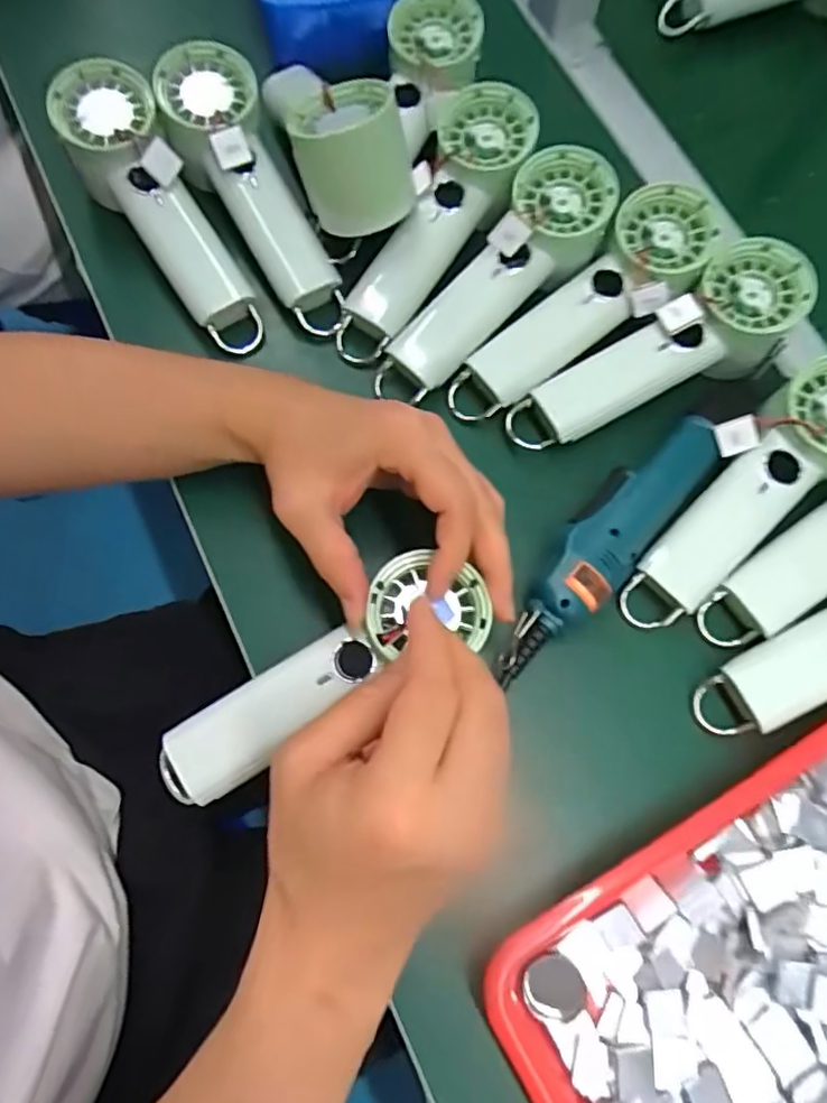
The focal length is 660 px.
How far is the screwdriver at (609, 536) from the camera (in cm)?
38.4
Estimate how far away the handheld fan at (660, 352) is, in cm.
41.4
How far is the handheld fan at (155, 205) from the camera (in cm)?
42.6
